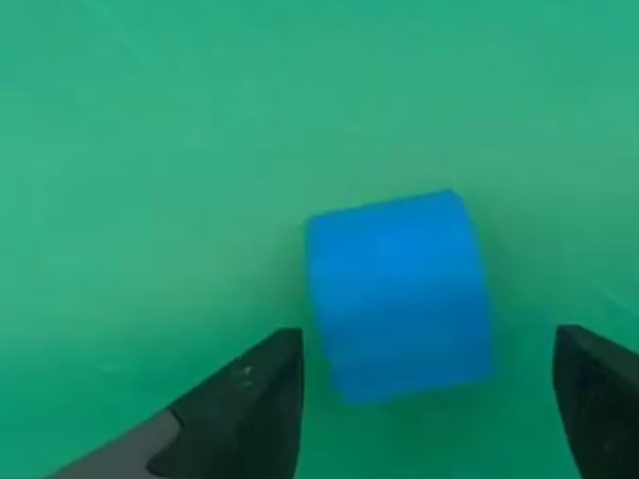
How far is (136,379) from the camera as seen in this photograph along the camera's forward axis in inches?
5.10

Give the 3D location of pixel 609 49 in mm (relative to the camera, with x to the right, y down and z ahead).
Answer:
(63, -41, 128)

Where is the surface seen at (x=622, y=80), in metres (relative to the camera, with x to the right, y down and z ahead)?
(0.065, -0.034, 0.127)

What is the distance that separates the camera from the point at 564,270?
12.5 centimetres

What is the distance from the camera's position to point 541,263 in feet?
0.413

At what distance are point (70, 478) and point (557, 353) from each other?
0.251 feet

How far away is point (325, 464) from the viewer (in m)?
0.126

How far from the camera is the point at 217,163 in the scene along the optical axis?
13.1cm

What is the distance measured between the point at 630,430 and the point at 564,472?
0.179 feet

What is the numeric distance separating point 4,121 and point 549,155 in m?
0.116

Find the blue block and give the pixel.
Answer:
[400, 293]

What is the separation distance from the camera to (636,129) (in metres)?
0.126

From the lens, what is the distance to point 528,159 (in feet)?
0.418

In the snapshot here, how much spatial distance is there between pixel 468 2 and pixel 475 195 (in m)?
0.042

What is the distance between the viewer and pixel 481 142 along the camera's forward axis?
5.04 inches
